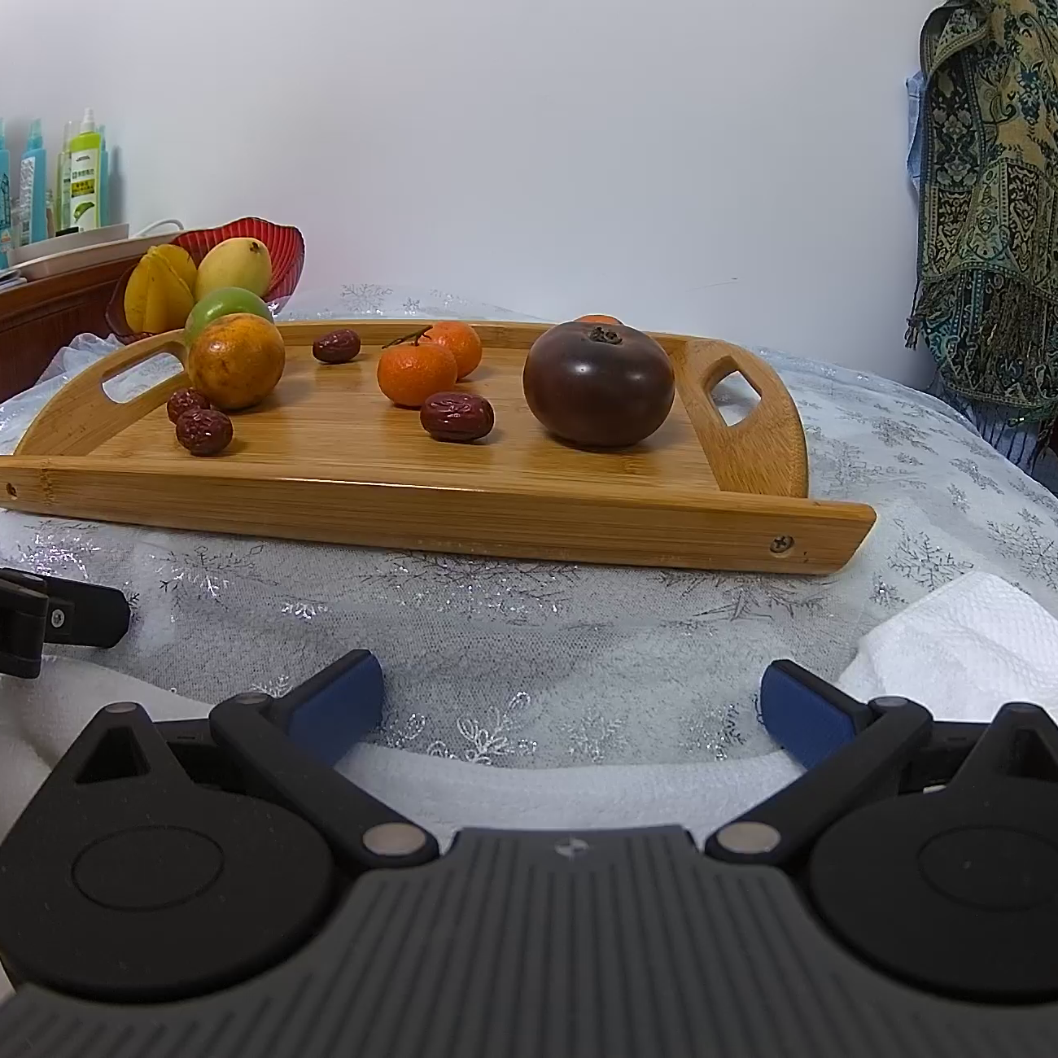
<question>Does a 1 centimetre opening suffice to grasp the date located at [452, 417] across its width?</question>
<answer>no</answer>
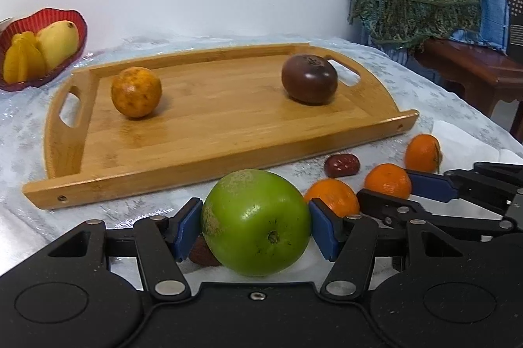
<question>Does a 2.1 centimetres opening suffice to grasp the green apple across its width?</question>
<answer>no</answer>
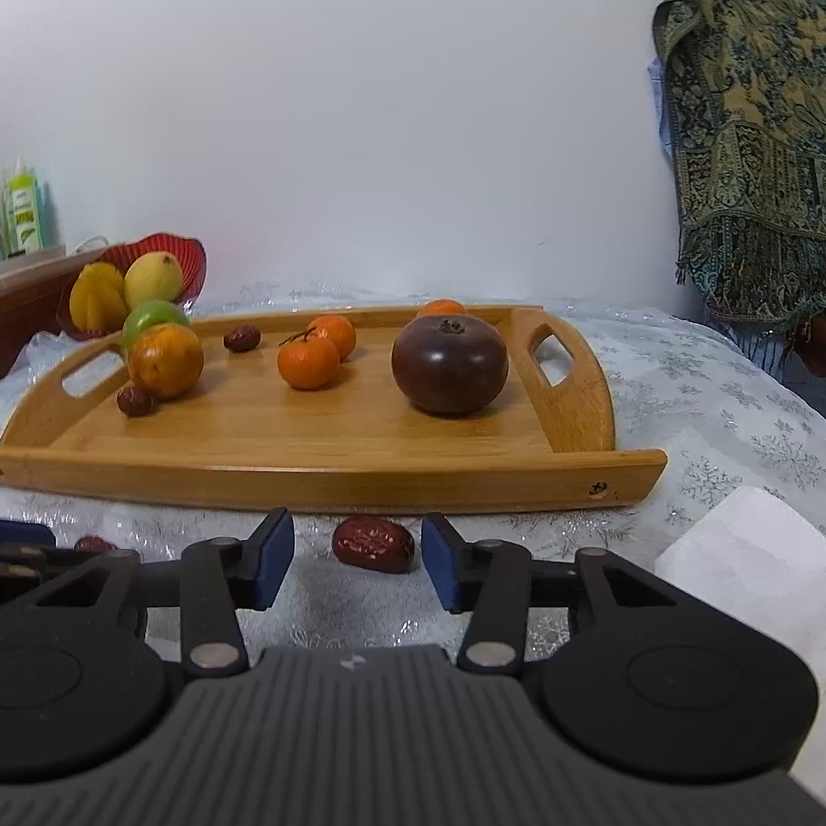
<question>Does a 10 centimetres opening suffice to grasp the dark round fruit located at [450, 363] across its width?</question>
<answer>yes</answer>
